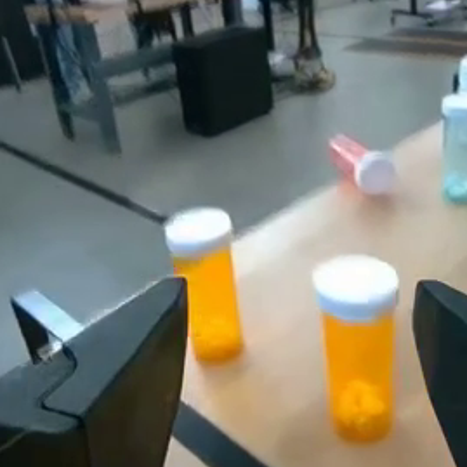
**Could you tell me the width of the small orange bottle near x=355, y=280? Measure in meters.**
0.021 meters

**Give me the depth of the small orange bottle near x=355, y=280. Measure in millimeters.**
177 millimeters

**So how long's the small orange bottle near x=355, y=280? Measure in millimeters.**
65 millimeters

